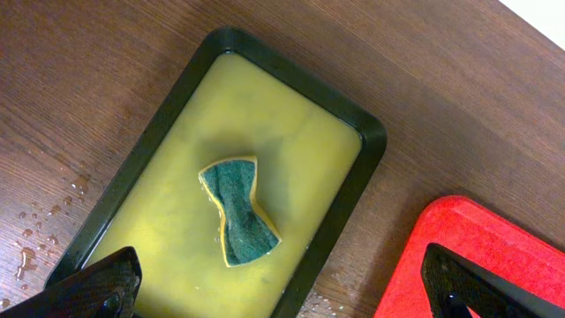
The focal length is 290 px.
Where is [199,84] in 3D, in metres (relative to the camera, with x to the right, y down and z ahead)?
(-0.081, -0.072, 0.272)

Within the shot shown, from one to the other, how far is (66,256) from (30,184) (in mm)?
81

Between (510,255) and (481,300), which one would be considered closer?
(481,300)

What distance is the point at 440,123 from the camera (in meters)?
0.324

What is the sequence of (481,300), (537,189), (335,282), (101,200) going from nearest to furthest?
(481,300)
(101,200)
(335,282)
(537,189)

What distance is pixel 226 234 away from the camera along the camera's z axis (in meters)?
0.250

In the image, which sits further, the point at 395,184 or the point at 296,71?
the point at 395,184

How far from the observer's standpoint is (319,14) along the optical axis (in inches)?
11.96

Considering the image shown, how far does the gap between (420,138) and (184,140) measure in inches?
9.90

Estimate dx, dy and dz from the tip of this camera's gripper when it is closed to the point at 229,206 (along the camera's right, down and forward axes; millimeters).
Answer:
(-45, 6, 152)

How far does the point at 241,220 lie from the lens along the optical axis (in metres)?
0.247

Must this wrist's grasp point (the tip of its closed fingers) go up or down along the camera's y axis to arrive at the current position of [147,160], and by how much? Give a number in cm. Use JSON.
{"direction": "up", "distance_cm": 3.3}

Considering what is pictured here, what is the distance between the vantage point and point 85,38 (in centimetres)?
26.1

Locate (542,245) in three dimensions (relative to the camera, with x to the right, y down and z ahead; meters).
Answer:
(0.303, 0.100, 0.332)

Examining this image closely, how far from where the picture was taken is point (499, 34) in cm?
34.5

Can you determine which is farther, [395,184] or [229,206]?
[395,184]

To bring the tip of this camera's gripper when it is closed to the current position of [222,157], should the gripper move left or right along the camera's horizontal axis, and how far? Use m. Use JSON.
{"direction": "left", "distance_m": 0.058}

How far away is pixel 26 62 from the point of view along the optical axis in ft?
0.825

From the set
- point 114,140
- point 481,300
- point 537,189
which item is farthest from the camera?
point 537,189

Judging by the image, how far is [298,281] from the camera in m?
0.269

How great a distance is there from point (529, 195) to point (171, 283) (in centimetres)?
41.3

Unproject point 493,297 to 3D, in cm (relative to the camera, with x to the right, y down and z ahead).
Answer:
(4.8, 3.1, 6.4)

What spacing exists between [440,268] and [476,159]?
0.305 metres

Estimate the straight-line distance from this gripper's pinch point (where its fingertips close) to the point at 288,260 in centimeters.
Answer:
19.8

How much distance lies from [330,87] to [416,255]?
20.3cm

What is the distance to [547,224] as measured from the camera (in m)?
0.345

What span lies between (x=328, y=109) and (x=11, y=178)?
11.45 inches
